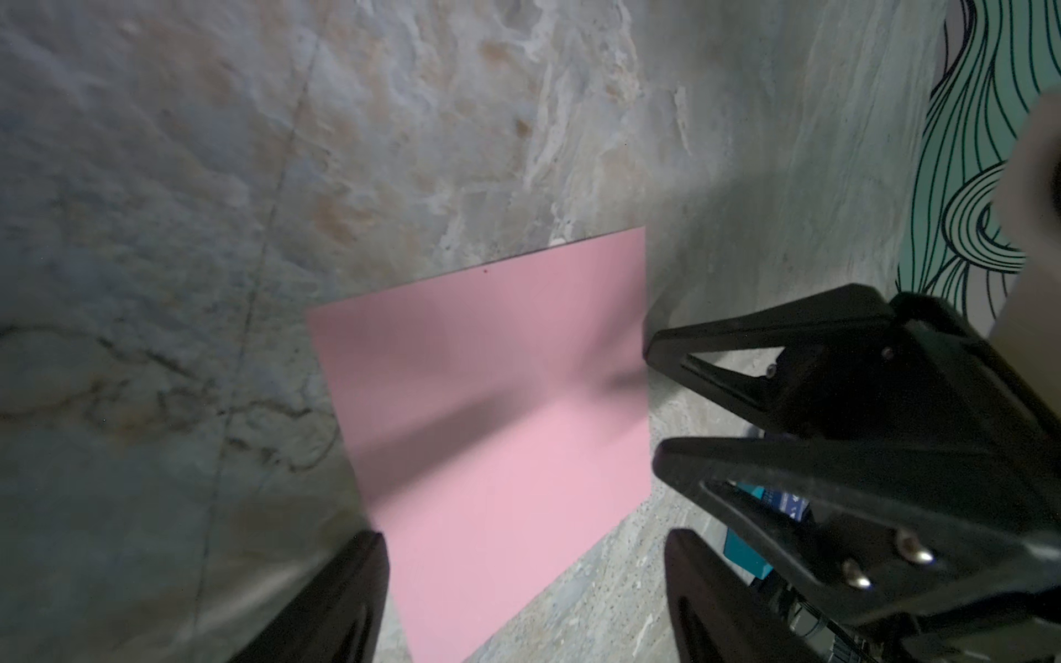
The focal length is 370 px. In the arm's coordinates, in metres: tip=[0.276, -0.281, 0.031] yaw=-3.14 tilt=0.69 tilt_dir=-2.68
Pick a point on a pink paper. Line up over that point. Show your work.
Pink paper: at (493, 412)
Going straight down, the gripper lands at: (473, 496)
Offset right in the image ≈ 0.008 m
Offset up in the image ≈ 0.025 m
Image right, in the arm's axes = (cos(yaw), sin(yaw)) = (cos(-3.14), sin(-3.14)) = (-1.000, -0.002)
Image up, in the arm's axes = (-sin(yaw), cos(yaw)) = (0.002, -1.000)
Move = offset right × image right + offset up × image up = 0.008 × (-1.000, -0.002) + 0.025 × (0.002, -1.000) = (-0.008, -0.025) m
Target = tip + move = (0.276, -0.281) + (-0.008, -0.025) = (0.268, -0.306) m
Distance to move = √((-0.008)² + (-0.025)²) = 0.026 m
Lined up before moving (within 0.02 m)? 0.026 ≥ 0.02, so no
